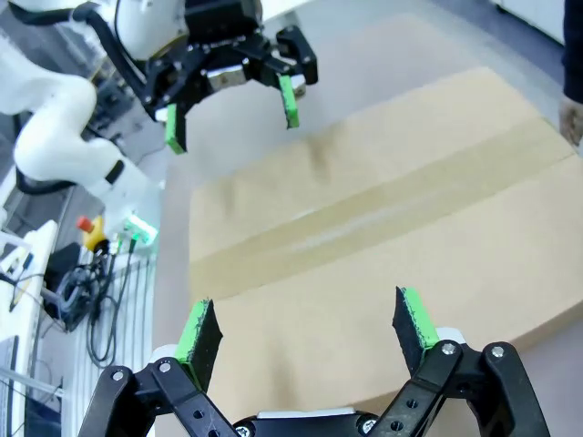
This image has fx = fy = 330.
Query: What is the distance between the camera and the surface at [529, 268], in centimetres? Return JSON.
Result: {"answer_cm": 15.5}
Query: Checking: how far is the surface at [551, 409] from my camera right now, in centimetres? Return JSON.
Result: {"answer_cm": 11.7}
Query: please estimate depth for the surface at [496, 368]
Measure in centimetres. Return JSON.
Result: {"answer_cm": 7.7}
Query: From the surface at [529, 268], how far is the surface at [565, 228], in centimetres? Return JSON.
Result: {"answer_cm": 4.2}
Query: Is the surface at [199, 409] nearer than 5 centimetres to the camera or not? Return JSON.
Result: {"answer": false}
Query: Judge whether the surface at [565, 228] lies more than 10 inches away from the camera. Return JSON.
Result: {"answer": false}
